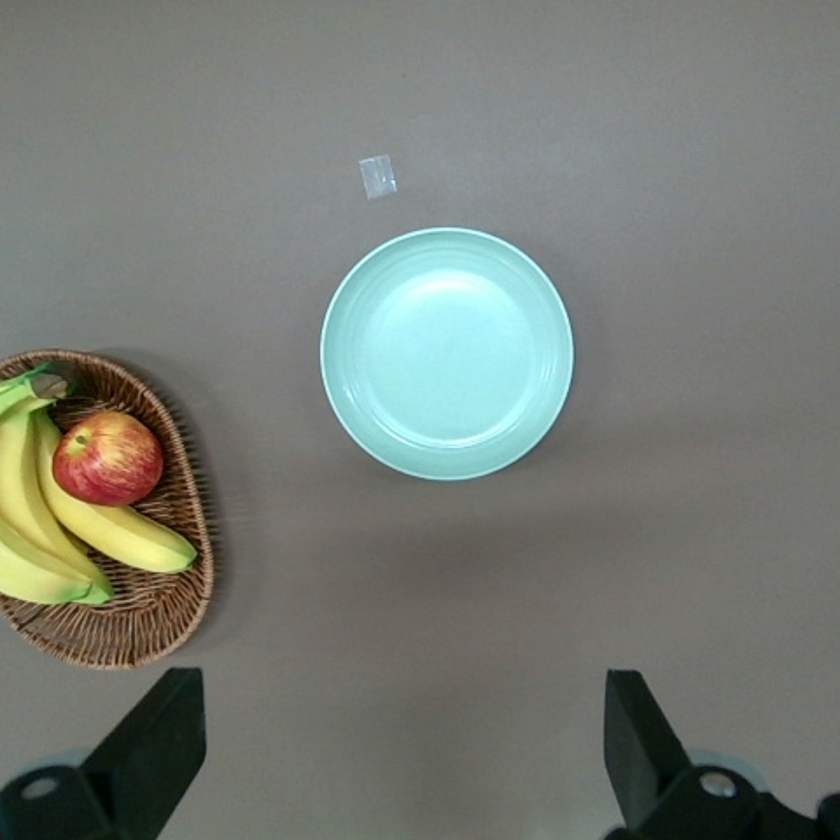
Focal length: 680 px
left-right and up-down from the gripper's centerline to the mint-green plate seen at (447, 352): right: 0.3 inches and up: 3.5 inches
